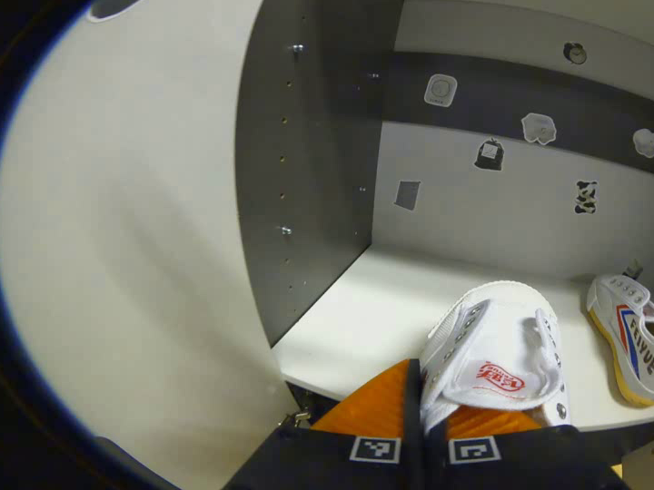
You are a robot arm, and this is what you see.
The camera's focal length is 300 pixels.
> From the camera's point of view, is point (407, 228) more than 600mm away? Reply YES or NO.
NO
> Need depth of the white shelf seen at (380, 322) from the camera. Report lengths in mm.
286
> How far is point (563, 118) away from the white shelf seen at (380, 322) (mm)?
354
> What's the range from the camera to the shoe cabinet seen at (316, 168) (mm)?
246
> So is point (308, 46) further from the camera than 300mm, would you say? Reply YES or NO.
NO
